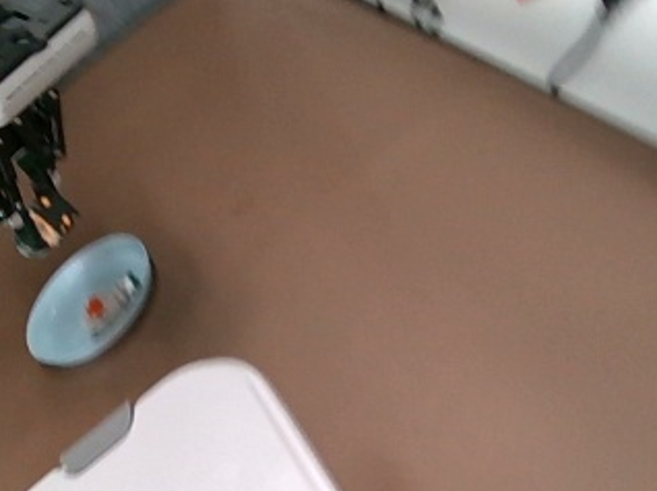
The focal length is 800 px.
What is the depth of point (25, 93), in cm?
50.4
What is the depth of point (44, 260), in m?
1.107
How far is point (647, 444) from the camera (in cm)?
50.7
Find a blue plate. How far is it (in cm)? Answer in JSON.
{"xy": [89, 304], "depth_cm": 93.7}
